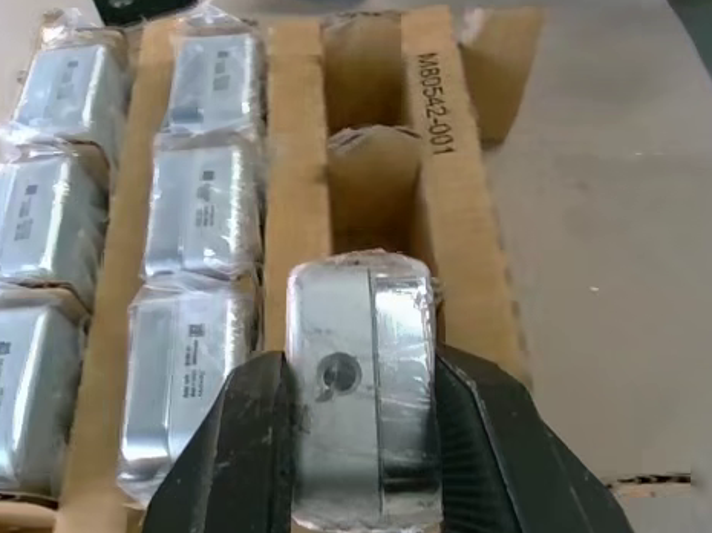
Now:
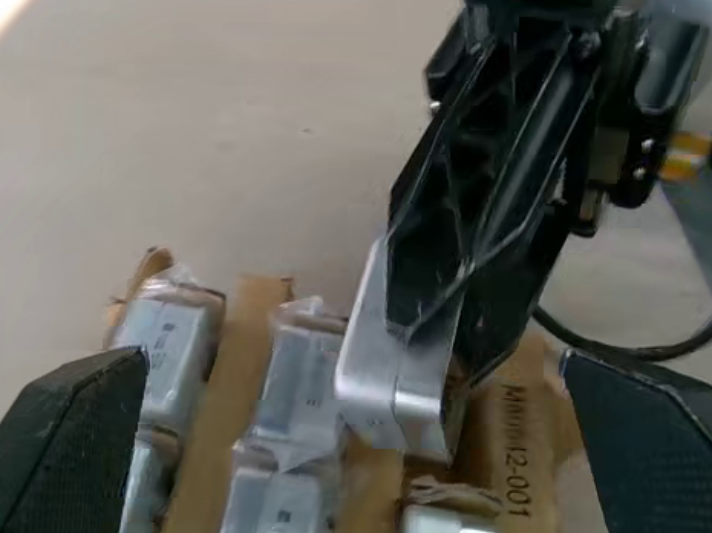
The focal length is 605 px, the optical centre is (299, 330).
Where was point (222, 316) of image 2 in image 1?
[127, 55]
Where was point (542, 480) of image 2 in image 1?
[463, 121]
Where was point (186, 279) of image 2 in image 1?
[82, 24]
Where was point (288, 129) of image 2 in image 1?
out of view
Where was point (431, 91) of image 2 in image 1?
out of view
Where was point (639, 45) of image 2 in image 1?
out of view
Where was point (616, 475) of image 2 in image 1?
on the gripper
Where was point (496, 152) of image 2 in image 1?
out of view
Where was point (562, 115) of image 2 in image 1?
out of view
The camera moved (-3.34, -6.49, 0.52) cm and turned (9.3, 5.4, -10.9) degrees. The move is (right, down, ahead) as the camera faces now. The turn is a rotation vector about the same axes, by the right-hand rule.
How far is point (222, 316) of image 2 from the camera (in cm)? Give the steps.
In image 1: (127, 55)
Lens distortion: small
Without the rotation = (127, 55) rotated by (-9.3, -5.4, 10.9) degrees = (121, 129)
Disparity in y = 129 - 316 = -187 px
Pixels from centre = 129 - 330 = -201 px
Depth = (focal length * move down - pixels from centre * move ahead) / disparity = (605 * (-6.49) - (-201) * 0.52) / (-187) = (-3926.45 - (-104.52)) / (-187) = -3821.93 / (-187) = 20.4 cm
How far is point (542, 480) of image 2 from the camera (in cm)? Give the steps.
In image 1: (463, 121)
Lens distortion: small
Without the rotation = (463, 121) rotated by (-9.3, -5.4, 10.9) degrees = (424, 256)
Disparity in y = 256 - 480 = -224 px
Pixels from centre = 256 - 330 = -74 px
Depth = (focal length * move down - pixels from centre * move ahead) / disparity = (605 * (-6.49) - (-74) * 0.52) / (-224) = (-3926.45 - (-38.48)) / (-224) = -3887.97 / (-224) = 17.4 cm
